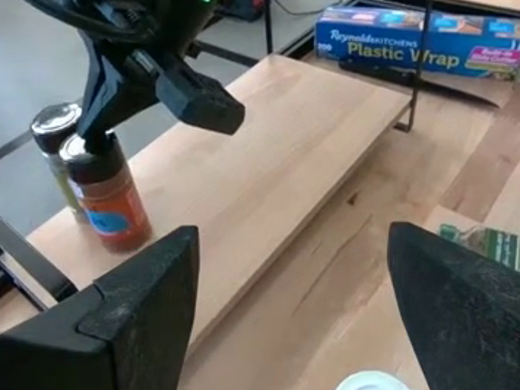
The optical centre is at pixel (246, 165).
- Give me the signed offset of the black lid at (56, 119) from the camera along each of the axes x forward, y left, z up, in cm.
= [37.7, 15.1, 3.6]
